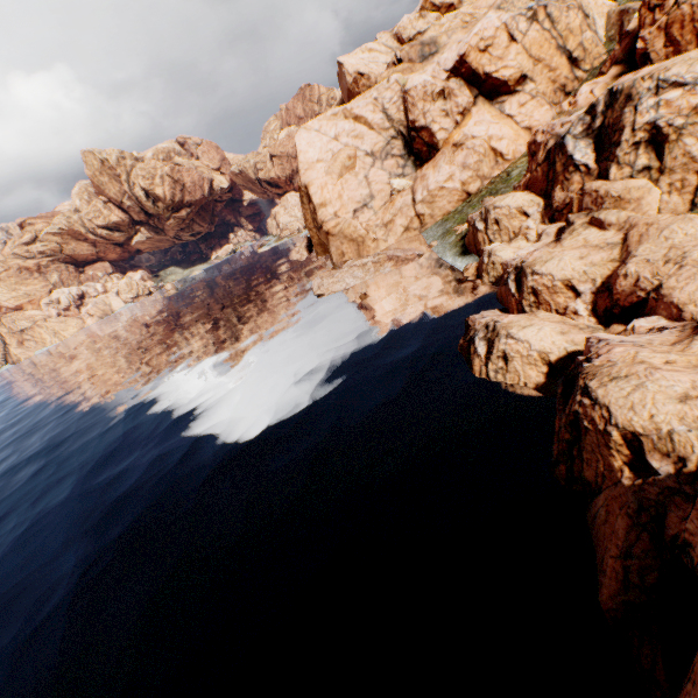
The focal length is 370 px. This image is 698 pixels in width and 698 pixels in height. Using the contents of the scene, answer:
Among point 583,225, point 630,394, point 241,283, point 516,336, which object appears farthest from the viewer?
point 241,283

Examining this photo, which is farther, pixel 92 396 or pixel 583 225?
pixel 92 396

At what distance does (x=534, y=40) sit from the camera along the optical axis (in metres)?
48.8

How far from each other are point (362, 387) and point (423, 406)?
484 centimetres

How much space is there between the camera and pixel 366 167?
193ft

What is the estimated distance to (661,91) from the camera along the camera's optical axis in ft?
67.6

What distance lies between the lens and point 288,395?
2556cm

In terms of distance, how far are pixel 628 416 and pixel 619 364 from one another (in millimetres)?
1831

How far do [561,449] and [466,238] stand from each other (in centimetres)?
2651

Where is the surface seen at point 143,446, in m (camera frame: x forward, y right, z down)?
(27.38, -15.24, 7.27)

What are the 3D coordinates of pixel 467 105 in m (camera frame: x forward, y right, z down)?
(51.24, 16.13, -33.11)

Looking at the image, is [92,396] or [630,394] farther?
[92,396]

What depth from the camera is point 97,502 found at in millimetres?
23012

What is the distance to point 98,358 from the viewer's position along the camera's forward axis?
65220 millimetres

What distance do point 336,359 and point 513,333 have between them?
1309cm

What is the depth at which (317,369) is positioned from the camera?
2725 cm

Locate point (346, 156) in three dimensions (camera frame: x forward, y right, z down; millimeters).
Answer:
(57231, -380, -29394)

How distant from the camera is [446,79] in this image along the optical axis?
52729 millimetres

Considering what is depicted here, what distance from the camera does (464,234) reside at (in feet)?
125

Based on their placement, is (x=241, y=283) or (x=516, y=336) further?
(x=241, y=283)

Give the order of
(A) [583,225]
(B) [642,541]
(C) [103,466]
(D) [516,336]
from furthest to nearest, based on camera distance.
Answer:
(C) [103,466] > (A) [583,225] > (D) [516,336] > (B) [642,541]

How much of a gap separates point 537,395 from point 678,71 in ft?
63.6

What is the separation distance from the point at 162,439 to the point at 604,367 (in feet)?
89.8
